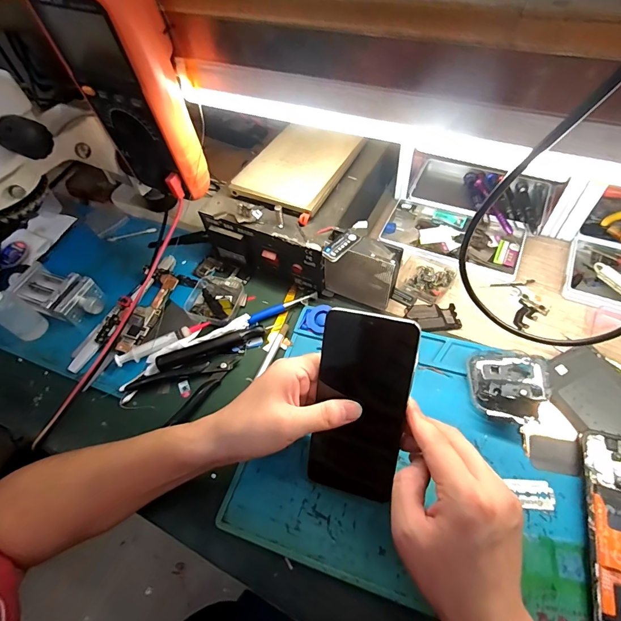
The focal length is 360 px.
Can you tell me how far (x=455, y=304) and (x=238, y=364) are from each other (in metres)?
0.269

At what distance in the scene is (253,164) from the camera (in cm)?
45.6

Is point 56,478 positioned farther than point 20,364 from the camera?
No

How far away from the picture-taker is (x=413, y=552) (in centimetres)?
22.8

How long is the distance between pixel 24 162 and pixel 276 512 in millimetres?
402

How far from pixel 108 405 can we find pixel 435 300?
39.4 cm

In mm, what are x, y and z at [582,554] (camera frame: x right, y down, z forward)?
(214, 192, 287)

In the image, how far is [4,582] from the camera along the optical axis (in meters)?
0.285

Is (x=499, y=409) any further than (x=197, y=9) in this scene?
Yes

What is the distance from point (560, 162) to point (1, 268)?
0.736 metres

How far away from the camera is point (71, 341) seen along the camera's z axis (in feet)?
1.493

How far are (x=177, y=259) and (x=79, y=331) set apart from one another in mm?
153

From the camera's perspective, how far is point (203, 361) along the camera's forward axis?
0.414 m

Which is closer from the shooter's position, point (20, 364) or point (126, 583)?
point (20, 364)

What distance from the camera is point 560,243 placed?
1.584 feet

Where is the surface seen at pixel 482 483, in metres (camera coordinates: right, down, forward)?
(0.109, 0.110, 0.232)

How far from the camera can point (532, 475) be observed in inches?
12.86

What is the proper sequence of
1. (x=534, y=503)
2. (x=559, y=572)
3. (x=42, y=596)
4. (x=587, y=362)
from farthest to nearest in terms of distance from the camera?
1. (x=42, y=596)
2. (x=587, y=362)
3. (x=534, y=503)
4. (x=559, y=572)

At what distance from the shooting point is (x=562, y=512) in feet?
1.009

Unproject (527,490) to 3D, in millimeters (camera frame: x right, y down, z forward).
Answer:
(190, 158, 320)

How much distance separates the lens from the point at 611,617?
0.851ft

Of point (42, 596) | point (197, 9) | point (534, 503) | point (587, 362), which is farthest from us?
point (42, 596)

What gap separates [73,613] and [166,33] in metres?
1.230
